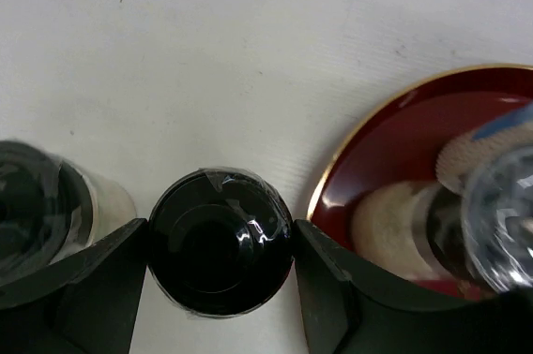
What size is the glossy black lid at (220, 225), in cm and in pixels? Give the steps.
Real size ≈ 5.4 cm
Edge pixels: (220, 168), (220, 317)
Size in the image = 317 - 168 = 149 px
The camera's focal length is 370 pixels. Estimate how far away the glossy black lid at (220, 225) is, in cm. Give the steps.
Depth = focal length · real size / size in the image = 370 · 5.4 / 149 = 13.4 cm
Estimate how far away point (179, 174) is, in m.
0.264
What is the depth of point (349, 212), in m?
0.262
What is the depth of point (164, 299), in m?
0.254
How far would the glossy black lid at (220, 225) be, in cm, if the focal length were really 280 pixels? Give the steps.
Depth = focal length · real size / size in the image = 280 · 5.4 / 149 = 10.1 cm
